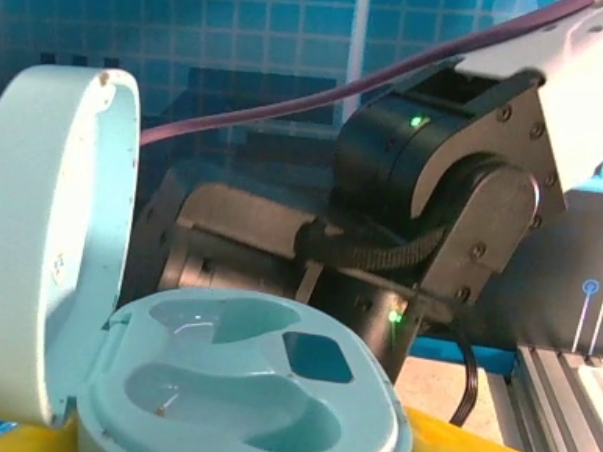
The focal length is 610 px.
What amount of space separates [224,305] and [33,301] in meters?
0.04

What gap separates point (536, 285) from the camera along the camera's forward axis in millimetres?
729

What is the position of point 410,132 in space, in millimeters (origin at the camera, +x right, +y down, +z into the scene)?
(40, -35, 234)

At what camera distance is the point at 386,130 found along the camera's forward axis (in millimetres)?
245

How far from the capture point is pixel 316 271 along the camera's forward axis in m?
0.23

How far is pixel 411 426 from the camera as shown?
0.09 m

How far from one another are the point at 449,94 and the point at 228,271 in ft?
0.39

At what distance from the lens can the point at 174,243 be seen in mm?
202

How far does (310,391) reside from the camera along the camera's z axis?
7.7 cm

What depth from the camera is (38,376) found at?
0.211 ft

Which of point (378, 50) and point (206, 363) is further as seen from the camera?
point (378, 50)

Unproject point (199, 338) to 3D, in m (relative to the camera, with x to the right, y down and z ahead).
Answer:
(-0.016, 0.017, 0.093)

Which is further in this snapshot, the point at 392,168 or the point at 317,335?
the point at 392,168

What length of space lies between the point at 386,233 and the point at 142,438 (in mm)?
182

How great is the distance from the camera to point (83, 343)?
0.09 m

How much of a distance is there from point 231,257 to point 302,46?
51.0 centimetres

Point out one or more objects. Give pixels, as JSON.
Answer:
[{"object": "charging case", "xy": [233, 427]}]

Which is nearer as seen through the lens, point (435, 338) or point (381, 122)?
point (381, 122)
